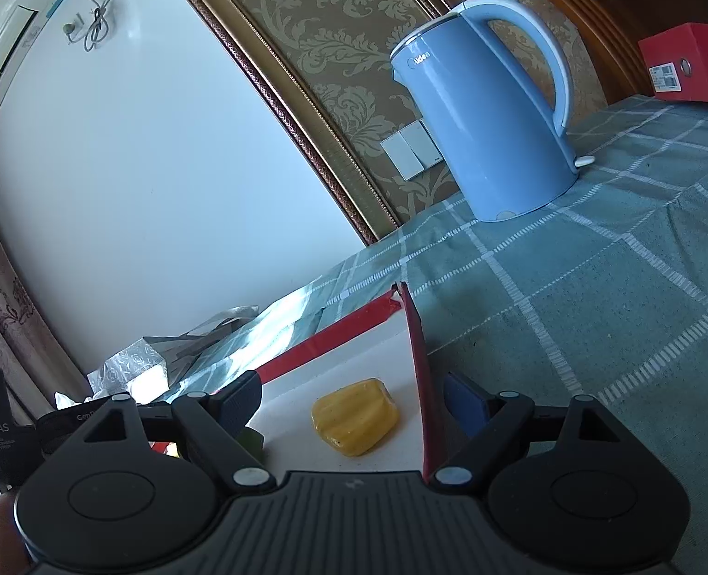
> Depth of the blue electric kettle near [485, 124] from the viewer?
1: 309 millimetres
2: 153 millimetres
1
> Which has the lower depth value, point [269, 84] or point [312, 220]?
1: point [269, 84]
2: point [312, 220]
1
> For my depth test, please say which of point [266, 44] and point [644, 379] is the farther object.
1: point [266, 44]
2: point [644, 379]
1
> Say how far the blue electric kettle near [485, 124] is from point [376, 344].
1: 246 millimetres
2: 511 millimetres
1
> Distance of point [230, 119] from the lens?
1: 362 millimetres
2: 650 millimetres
2
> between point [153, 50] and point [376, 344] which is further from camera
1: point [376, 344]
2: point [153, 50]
2
